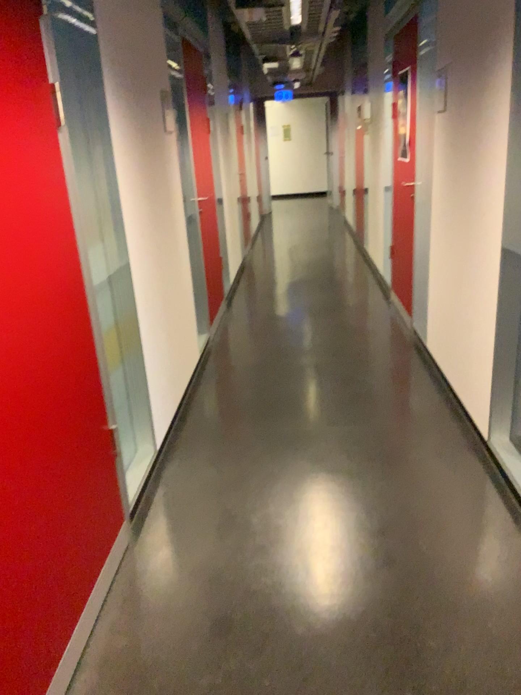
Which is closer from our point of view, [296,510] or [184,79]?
[296,510]

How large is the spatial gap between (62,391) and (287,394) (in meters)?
1.87

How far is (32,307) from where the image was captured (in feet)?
5.01

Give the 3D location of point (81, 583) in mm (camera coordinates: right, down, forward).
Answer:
(-552, 756, 1802)

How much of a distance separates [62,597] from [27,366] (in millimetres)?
676

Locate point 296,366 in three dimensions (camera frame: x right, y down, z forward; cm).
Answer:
(24, 17, 381)

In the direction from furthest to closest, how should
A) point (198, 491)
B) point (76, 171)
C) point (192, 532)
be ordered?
1. point (198, 491)
2. point (192, 532)
3. point (76, 171)

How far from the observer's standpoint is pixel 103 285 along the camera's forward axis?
2.17 m

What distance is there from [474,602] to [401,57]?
11.8 ft

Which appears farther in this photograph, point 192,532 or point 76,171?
point 192,532

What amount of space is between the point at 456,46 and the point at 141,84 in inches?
61.9

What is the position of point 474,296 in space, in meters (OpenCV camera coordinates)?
(0.95, -0.19, 2.56)

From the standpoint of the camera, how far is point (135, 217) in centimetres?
257

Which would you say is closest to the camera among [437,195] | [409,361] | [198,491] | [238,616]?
[238,616]

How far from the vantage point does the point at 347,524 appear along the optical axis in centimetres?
224

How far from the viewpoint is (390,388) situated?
3.39 meters

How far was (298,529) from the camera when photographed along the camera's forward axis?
2.22 meters

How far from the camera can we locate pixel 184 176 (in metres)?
3.87

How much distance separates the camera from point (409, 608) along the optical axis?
72.0 inches

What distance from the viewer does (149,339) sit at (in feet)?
8.75

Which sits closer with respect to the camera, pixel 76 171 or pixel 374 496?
pixel 76 171

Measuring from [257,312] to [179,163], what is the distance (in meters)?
1.59

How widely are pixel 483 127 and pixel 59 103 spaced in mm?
1673
